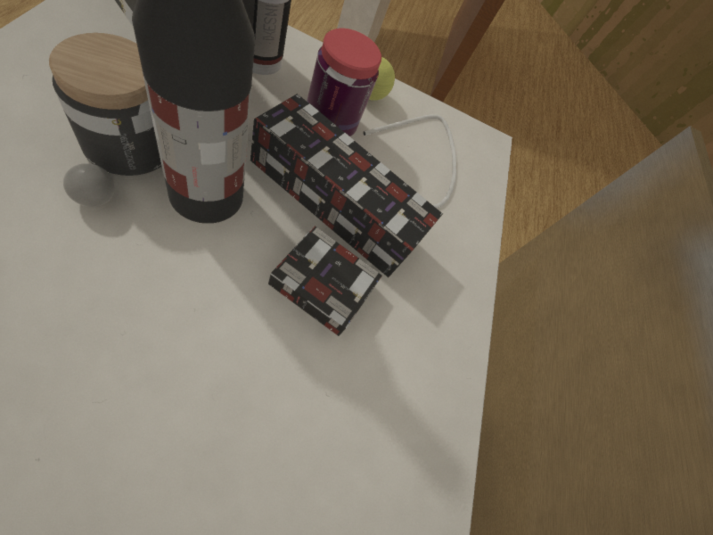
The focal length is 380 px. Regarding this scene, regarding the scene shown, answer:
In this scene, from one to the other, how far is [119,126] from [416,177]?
346 millimetres

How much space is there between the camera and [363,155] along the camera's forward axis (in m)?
0.416

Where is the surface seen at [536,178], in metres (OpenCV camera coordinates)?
(0.852, -0.421, 1.799)

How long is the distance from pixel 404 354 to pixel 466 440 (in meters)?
0.103

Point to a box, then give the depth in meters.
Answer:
(324, 280), 0.377 meters

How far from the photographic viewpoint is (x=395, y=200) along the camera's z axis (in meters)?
0.402

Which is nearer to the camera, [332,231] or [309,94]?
[332,231]

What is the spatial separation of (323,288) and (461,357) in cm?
17.3

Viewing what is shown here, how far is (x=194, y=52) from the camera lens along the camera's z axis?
234 mm

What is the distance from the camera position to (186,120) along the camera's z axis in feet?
0.908

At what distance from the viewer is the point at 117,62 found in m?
0.326

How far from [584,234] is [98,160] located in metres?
0.725

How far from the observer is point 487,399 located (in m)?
0.746

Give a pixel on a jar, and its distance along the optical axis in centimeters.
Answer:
[344, 78], 42.3 centimeters

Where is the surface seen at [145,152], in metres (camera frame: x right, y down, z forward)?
(-0.207, -0.113, 0.371)

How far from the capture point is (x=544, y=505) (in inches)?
20.58

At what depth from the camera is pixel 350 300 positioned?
376 millimetres

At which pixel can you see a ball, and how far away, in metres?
[88, 185], 0.340 metres

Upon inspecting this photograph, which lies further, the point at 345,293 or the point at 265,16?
the point at 265,16

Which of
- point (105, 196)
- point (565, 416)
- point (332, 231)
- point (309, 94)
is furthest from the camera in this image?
point (565, 416)
